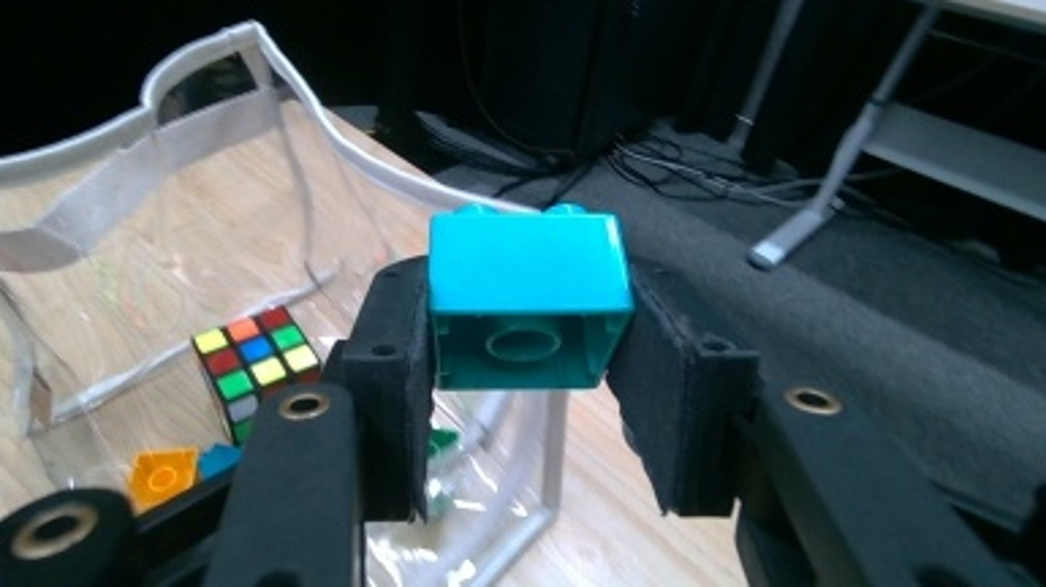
Query: closer one? the teal block near column 525, row 300 / the orange block near column 164, row 474
Result: teal block
Query: I'm about to grab the teal block near column 525, row 300. How wide is it, in centimeters? Leave out the unit.
Result: 2.9
Query: Estimate the real-world distance between the teal block near column 525, row 300 and the colour cube near column 254, row 365. Answer in centimeters. Leave out the unit.
Result: 27.5
